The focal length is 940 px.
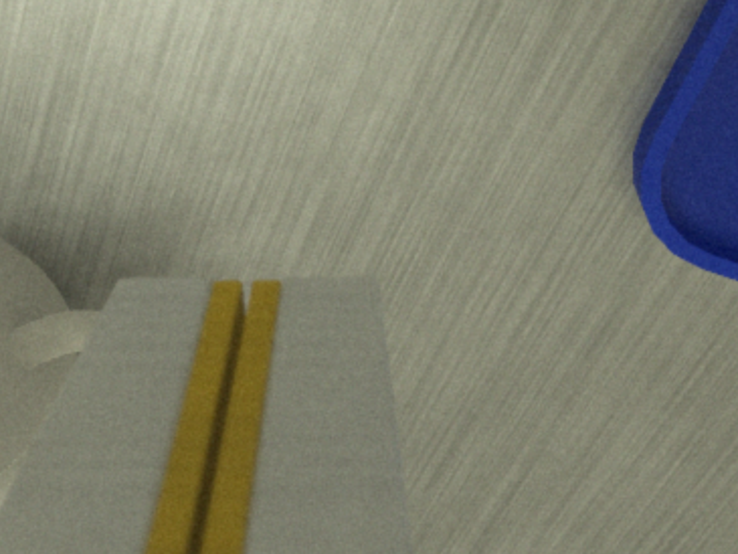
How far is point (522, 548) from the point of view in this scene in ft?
0.96

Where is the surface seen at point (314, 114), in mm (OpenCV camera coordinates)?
(-13, -38, 219)

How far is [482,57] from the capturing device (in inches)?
8.25

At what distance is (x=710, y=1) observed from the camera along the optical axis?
0.20m

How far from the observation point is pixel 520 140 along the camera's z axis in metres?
0.22

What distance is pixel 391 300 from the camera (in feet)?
0.81

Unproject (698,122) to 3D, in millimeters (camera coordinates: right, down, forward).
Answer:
(75, -35, 212)

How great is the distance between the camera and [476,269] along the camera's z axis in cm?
24.0

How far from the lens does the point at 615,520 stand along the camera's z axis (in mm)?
284

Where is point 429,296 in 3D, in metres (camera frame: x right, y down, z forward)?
(0.016, 0.005, 0.245)

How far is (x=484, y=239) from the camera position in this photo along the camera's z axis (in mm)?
235

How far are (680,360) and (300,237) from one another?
10.7cm

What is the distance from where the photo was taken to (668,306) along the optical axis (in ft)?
0.80
